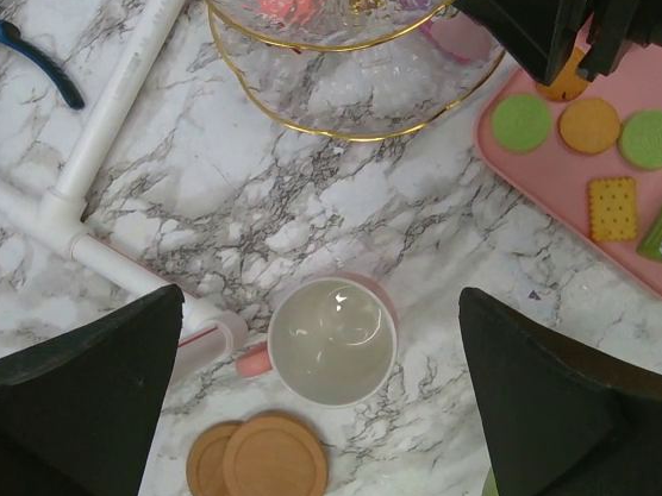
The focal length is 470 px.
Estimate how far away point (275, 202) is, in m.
0.399
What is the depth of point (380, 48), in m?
0.383
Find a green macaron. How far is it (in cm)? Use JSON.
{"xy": [520, 120], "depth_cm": 35.9}
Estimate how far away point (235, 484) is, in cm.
38.9
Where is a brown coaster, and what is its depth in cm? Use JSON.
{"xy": [274, 462], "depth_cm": 38.7}
